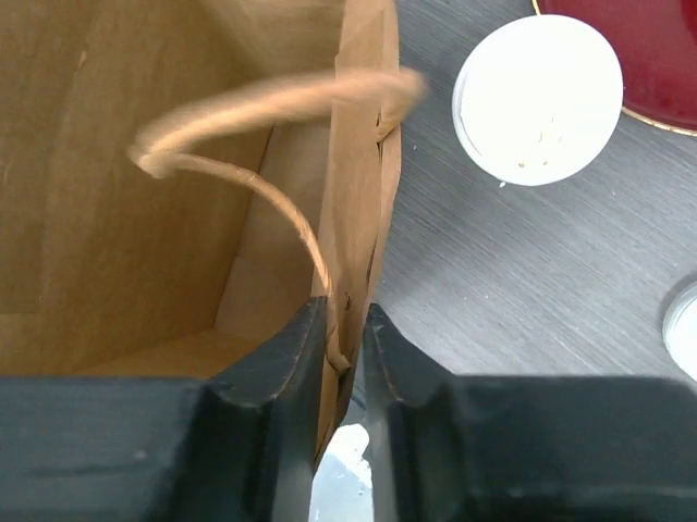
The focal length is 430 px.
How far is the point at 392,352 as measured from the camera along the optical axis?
9.5 centimetres

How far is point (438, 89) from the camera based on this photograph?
357 millimetres

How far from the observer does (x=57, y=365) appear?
0.20 m

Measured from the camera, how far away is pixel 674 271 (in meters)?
0.32

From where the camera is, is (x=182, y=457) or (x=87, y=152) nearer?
(x=182, y=457)

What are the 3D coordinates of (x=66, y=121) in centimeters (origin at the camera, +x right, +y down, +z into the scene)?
(-11.2, -5.5, 16.8)

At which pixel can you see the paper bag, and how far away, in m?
(131, 250), 0.228 m

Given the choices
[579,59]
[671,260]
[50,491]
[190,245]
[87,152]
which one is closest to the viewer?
[50,491]

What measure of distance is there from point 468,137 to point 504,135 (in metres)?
0.02

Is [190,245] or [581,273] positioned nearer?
[190,245]

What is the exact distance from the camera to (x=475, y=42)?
34.1cm

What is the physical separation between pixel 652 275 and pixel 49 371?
1.302 ft

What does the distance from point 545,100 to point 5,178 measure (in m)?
0.25

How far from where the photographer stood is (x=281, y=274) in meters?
0.37

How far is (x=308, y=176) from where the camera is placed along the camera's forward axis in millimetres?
372

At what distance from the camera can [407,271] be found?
393 millimetres

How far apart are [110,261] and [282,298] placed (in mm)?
174

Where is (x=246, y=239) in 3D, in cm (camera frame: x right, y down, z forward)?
(-9.2, -1.8, 37.8)
